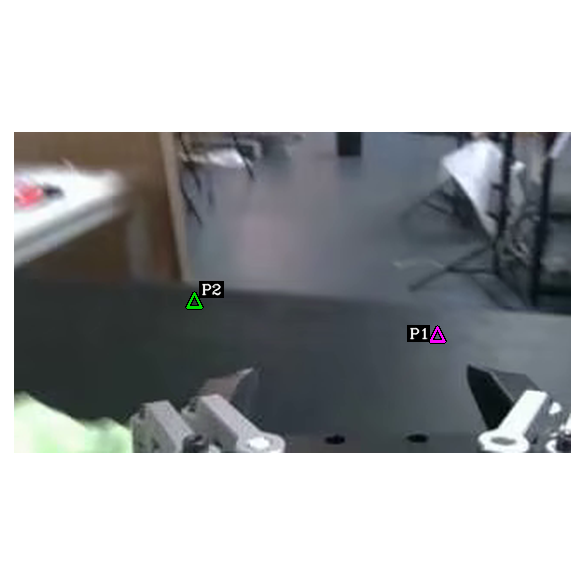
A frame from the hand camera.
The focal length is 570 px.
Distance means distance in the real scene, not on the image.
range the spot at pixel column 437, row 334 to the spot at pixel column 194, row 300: 0.9 ft
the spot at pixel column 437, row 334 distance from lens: 1.8 ft
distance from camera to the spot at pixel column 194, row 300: 2.1 ft
